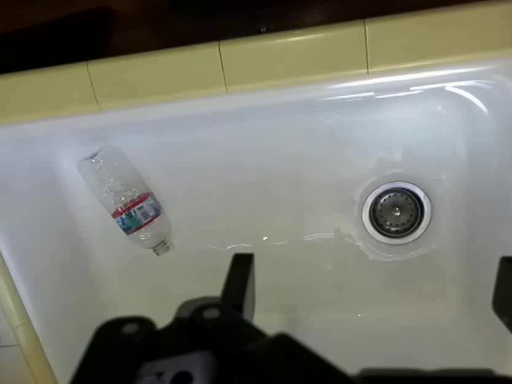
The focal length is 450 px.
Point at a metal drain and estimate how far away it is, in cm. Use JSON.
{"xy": [397, 206], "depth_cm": 71.1}
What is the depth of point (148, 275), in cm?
79.2
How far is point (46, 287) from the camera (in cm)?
70.4
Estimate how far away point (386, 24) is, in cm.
46.4
